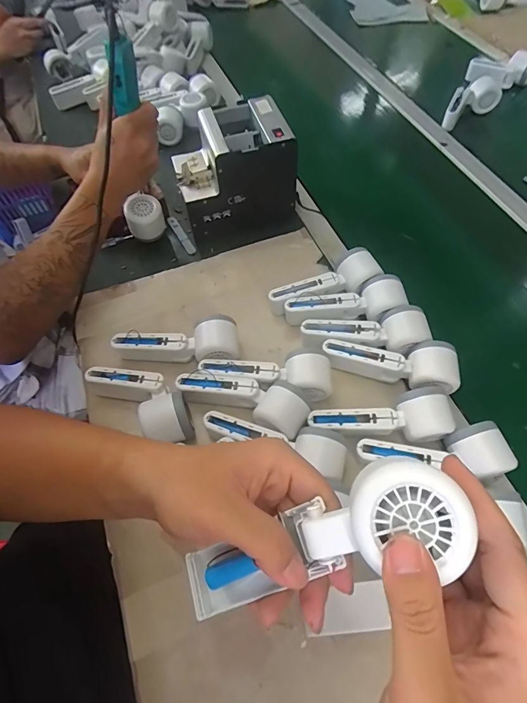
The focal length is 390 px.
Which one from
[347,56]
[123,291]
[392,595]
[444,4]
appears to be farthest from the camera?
[347,56]

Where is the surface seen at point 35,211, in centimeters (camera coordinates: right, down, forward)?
(-80.6, -49.3, 135.9)

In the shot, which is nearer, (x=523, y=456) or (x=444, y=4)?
(x=523, y=456)

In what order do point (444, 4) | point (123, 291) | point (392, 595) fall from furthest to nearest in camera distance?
point (444, 4) → point (123, 291) → point (392, 595)

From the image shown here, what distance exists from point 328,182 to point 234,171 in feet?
2.191

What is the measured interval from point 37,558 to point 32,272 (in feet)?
1.159

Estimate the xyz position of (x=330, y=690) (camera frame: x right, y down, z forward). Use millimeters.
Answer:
(62, 313, 355)

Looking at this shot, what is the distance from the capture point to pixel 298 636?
377mm

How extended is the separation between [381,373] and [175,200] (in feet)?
1.480

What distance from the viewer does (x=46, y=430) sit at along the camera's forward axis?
1.024ft

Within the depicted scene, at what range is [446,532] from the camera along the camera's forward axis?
18.1 centimetres

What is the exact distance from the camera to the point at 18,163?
2.196 feet

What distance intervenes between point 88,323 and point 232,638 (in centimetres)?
44.4

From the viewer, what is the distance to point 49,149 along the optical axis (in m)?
0.641

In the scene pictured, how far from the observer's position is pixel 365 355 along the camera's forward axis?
498mm

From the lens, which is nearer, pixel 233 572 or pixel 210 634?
pixel 233 572

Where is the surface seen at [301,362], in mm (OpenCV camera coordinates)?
(48, 14, 487)

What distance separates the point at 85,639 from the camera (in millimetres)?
433

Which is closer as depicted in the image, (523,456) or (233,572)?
(233,572)

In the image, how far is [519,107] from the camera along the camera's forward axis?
0.878 meters

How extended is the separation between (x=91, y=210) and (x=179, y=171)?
182 millimetres

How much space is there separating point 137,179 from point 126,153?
40 millimetres

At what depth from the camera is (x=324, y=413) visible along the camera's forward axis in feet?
1.500
